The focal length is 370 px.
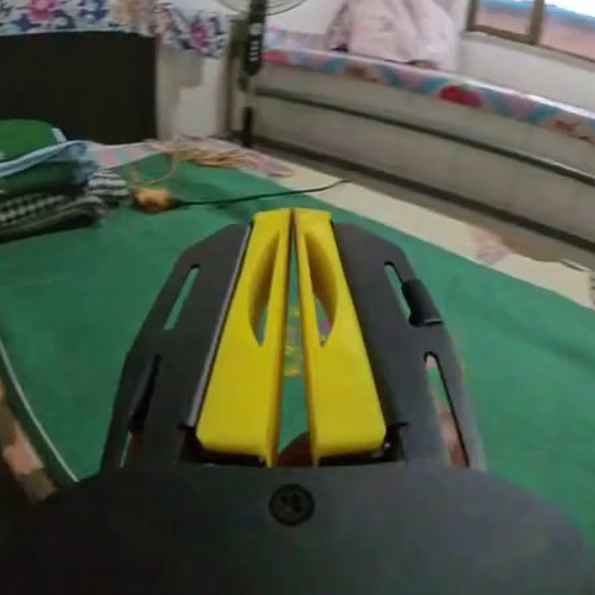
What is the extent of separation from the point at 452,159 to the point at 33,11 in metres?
1.899

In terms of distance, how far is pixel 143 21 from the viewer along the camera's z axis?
1.273 metres

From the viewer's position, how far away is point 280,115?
1902mm

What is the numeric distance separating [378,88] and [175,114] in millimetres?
1066

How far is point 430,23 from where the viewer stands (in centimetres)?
227.7

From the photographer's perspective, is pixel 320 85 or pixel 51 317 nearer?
pixel 51 317

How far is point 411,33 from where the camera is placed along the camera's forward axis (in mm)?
2229

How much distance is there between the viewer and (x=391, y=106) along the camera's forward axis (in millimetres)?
1576

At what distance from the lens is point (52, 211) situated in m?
0.836

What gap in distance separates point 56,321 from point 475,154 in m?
1.674

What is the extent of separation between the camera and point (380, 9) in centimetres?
220.5

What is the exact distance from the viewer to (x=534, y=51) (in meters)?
2.572

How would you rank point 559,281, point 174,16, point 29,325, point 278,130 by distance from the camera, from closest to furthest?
1. point 29,325
2. point 559,281
3. point 174,16
4. point 278,130

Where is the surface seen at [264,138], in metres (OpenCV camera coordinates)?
(-0.194, -0.897, 1.994)

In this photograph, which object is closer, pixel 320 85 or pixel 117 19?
pixel 117 19

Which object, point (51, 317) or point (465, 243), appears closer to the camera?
point (51, 317)

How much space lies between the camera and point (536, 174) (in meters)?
1.389

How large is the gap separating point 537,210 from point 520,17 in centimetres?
272.3

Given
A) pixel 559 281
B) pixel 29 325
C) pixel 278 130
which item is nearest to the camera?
pixel 29 325

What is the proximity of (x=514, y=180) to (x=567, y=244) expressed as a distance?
0.391m

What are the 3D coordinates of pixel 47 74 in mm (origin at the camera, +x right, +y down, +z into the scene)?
(-1013, -826, 1106)

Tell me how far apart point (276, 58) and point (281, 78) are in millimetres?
117

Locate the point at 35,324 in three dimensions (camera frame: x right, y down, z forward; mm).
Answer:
(-480, 68, 599)
